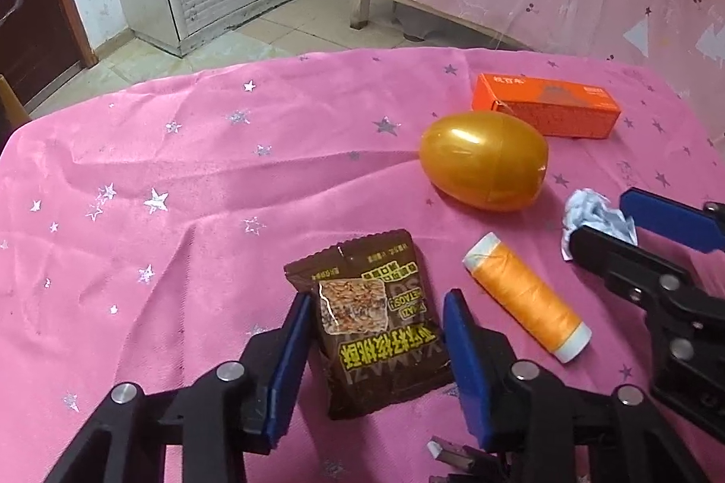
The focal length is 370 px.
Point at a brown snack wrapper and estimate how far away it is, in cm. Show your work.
Location: (379, 332)
Edges: (320, 338), (430, 304)
Size in pixels = sqrt((430 - 320)^2 + (338 - 304)^2) = 115 px
Real size: about 3.8 cm
Depth = focal length * real size / size in pixels = 370 * 3.8 / 115 = 12.2 cm
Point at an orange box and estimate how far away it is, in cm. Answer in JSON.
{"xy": [570, 110], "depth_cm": 17.6}
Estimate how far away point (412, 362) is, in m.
0.11
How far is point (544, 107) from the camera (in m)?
0.17
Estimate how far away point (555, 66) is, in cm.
23.4
